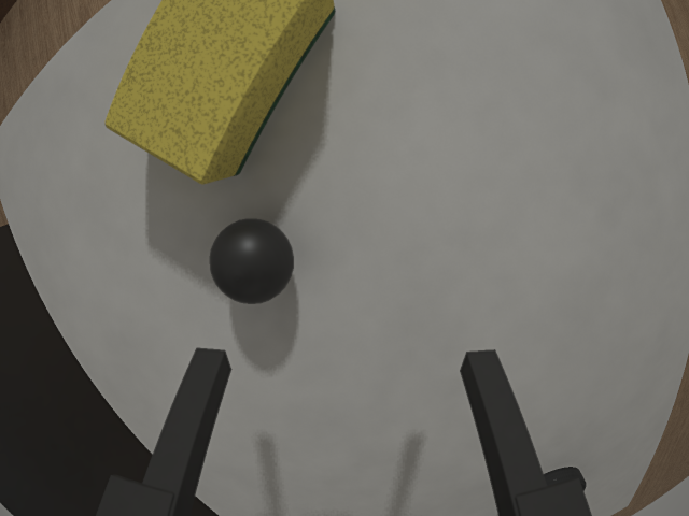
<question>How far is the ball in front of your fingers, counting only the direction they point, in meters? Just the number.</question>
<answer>0.029</answer>
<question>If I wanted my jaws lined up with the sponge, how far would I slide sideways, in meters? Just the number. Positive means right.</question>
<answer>-0.051</answer>
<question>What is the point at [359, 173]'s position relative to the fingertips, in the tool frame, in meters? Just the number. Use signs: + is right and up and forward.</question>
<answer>(+0.006, +0.050, +0.071)</answer>
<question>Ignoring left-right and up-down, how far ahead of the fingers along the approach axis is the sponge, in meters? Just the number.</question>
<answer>0.043</answer>
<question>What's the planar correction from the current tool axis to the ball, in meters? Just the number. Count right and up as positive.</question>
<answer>(-0.038, +0.026)</answer>
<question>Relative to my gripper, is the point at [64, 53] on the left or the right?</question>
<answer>left</answer>
